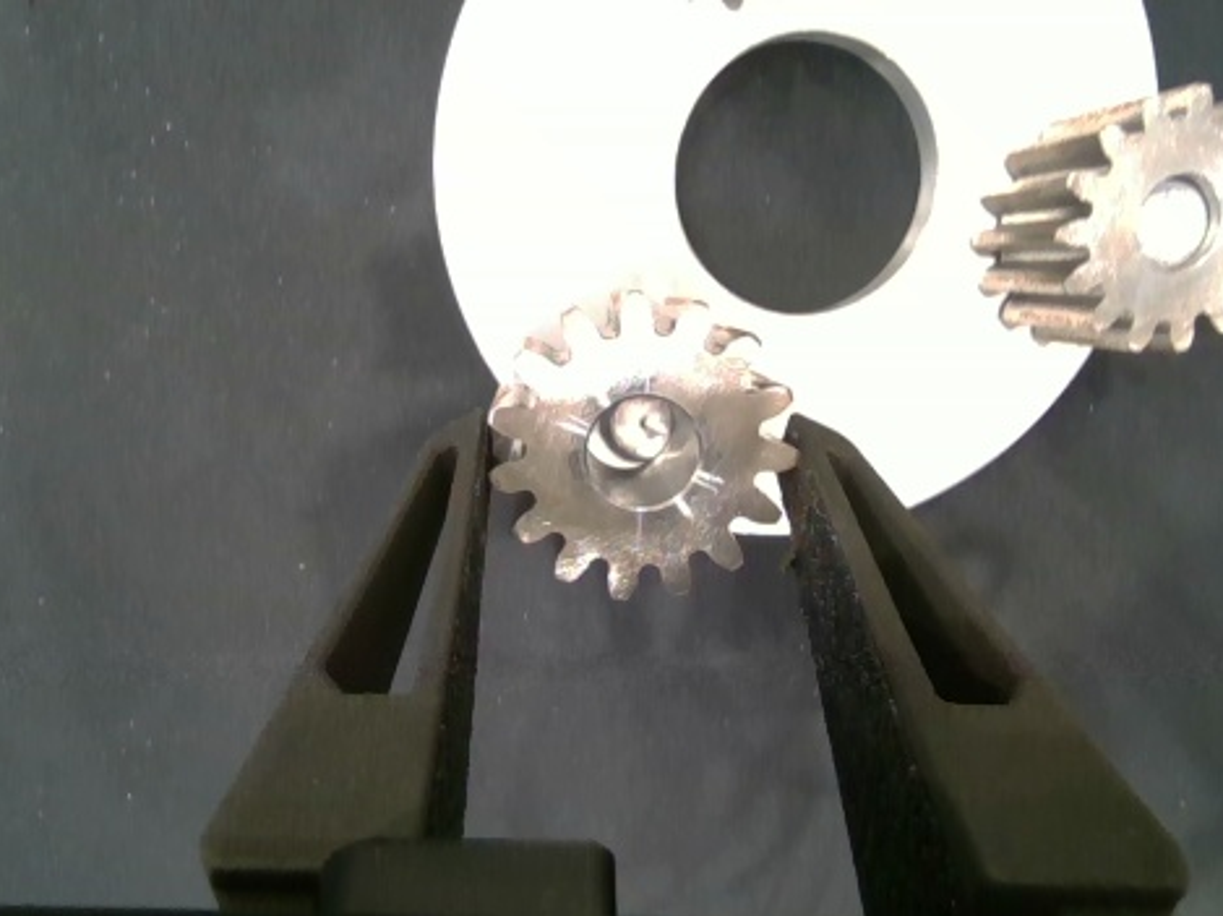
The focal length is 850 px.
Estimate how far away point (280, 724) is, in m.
0.073
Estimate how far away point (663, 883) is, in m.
0.201
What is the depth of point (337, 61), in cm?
15.3
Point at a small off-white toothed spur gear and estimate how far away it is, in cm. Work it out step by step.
Pixel: (1127, 238)
Opposite edges: (1106, 111), (1173, 347)
Apparent size = √((1173 - 1106)² + (347 - 111)²) = 245 px
Actual size ≈ 4.0 cm
Depth = focal length × actual size / apparent size = 850 × 4.0 / 245 = 13.9 cm
